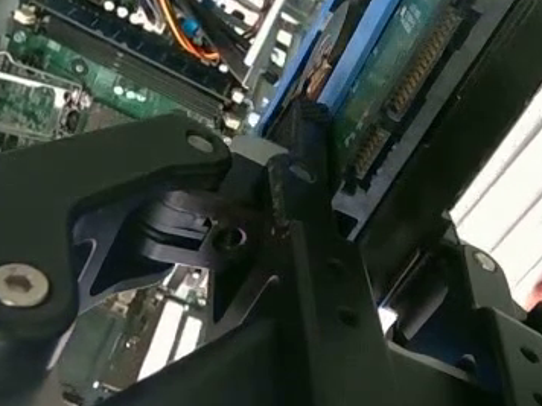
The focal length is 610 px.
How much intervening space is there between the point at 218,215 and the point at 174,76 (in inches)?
12.42

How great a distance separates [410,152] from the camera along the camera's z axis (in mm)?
117

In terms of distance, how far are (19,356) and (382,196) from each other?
76mm

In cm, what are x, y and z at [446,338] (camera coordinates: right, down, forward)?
(3.2, 2.5, 11.0)

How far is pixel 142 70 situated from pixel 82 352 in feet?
0.676

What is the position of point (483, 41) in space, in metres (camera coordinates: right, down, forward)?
(0.038, -0.029, 0.106)

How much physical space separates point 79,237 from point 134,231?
16mm

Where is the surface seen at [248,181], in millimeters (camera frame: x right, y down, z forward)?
(-4, -4, 117)

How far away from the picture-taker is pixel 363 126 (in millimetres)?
127

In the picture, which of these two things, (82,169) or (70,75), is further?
(70,75)

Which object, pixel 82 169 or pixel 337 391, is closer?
pixel 337 391

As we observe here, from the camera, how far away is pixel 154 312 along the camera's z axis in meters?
0.516

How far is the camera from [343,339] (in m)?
0.076

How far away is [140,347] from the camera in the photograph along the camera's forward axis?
481 mm

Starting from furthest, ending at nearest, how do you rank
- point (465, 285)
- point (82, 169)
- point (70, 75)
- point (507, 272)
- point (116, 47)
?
1. point (507, 272)
2. point (70, 75)
3. point (116, 47)
4. point (465, 285)
5. point (82, 169)

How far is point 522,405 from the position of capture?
0.078 metres

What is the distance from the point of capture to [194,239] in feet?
0.360

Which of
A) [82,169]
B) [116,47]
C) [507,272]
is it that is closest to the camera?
[82,169]

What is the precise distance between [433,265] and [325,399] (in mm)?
66

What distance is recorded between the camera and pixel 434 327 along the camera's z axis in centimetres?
11.6

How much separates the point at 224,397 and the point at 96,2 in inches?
14.71

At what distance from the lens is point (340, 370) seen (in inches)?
2.79

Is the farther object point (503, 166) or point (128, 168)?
point (503, 166)
